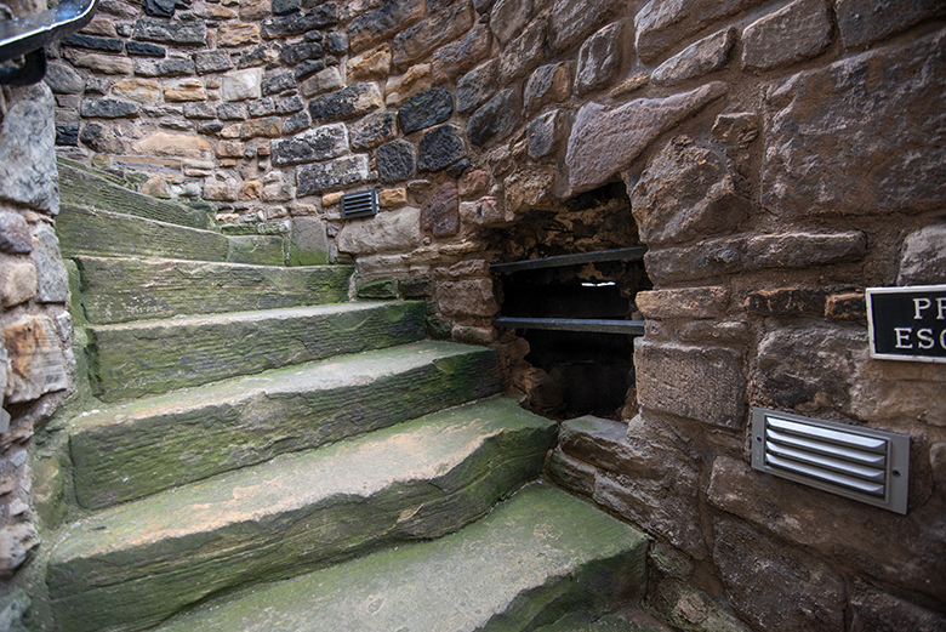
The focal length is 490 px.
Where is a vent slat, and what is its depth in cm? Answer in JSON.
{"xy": [828, 449], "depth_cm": 77.0}
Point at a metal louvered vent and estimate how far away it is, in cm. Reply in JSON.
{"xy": [833, 457], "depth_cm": 76.6}
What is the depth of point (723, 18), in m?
0.87
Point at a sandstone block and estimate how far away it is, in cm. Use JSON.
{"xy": [626, 132], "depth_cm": 102.3}
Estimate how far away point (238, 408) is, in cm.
104.7
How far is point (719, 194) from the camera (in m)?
0.88
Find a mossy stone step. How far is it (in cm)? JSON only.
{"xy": [266, 417], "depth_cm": 108.2}
